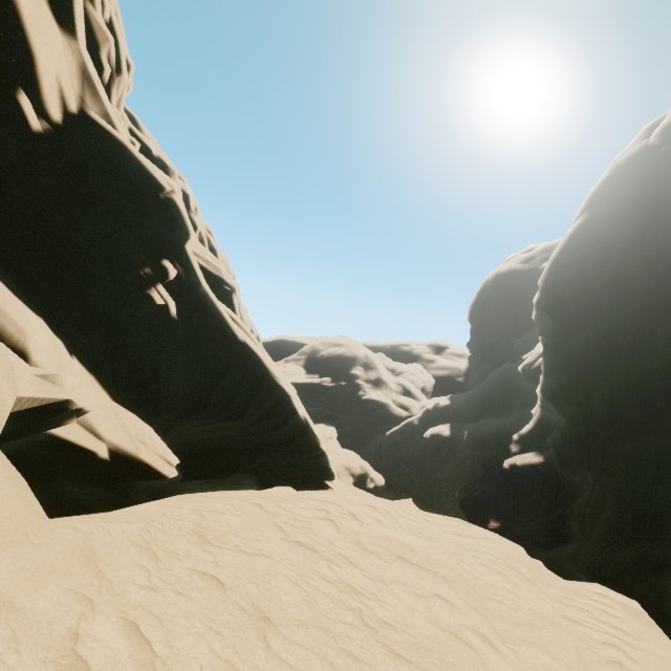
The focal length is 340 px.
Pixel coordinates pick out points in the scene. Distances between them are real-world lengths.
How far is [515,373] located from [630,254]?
109 ft

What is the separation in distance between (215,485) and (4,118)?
42.6 feet

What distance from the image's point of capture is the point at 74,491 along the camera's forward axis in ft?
29.7

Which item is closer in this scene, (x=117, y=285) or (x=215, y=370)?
(x=117, y=285)

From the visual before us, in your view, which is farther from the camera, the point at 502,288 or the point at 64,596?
the point at 502,288

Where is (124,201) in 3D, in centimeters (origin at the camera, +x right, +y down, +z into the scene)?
(-582, -369, 925)

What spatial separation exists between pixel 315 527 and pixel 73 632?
337cm

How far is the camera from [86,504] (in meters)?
9.91

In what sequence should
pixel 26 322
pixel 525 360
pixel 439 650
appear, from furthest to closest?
pixel 525 360
pixel 26 322
pixel 439 650

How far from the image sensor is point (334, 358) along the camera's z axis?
2630 inches

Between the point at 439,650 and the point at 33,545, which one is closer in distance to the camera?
the point at 33,545

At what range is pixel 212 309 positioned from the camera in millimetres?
12195

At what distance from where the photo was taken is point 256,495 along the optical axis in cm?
619

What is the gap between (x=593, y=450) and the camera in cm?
2283

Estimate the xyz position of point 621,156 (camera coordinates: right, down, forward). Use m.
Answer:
(21.46, -13.43, 25.20)

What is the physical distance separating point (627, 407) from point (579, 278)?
1049 cm

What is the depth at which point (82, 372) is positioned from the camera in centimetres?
820

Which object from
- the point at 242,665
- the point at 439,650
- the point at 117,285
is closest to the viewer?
the point at 242,665

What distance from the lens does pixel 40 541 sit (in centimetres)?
279

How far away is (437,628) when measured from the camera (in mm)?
3637

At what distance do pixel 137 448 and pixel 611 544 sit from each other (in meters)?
23.9

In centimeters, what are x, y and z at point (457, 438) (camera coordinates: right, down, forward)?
(1835, 1552, 5041)

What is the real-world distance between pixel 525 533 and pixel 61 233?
36.2 m
